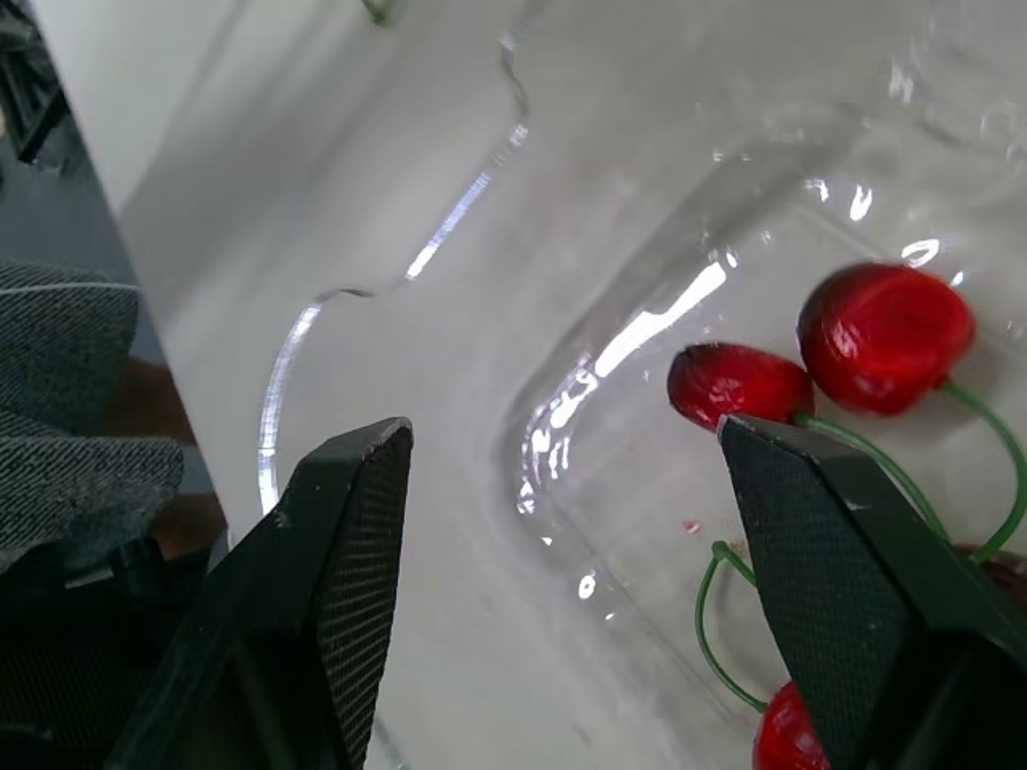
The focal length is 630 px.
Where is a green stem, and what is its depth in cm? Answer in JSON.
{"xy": [1003, 533], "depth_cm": 12.1}
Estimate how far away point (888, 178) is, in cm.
14.1
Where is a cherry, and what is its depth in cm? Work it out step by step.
Location: (886, 329)
Opposite edges: (815, 290), (945, 381)
Apparent size = sqrt((945 - 815)**2 + (381 - 290)**2) = 159 px
True size ~ 3.1 cm
Distance = focal length * true size / apparent size = 630 * 3.1 / 159 = 12.3 cm
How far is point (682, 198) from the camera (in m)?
0.170
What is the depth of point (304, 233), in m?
0.250
